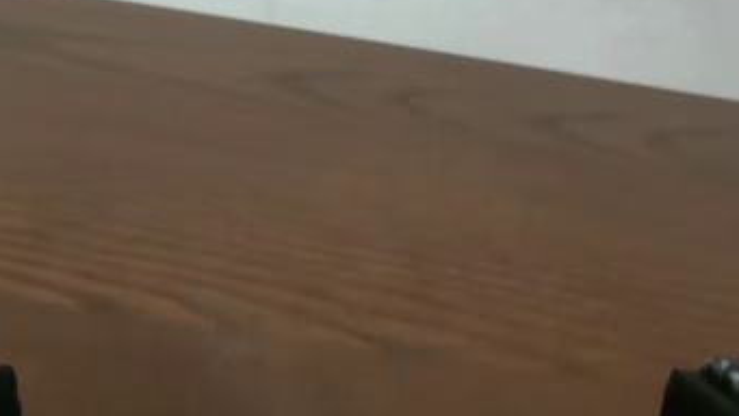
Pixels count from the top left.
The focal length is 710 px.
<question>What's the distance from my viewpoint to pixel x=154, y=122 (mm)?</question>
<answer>About 447mm.</answer>
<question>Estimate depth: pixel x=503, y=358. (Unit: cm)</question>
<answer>About 34.0cm.</answer>
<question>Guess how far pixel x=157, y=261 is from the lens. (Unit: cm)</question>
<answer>About 34.8cm.</answer>
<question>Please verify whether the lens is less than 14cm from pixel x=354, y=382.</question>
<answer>Nope.</answer>
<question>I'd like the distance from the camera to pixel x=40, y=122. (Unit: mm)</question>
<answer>About 424mm.</answer>
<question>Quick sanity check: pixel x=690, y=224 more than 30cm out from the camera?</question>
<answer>Yep.</answer>
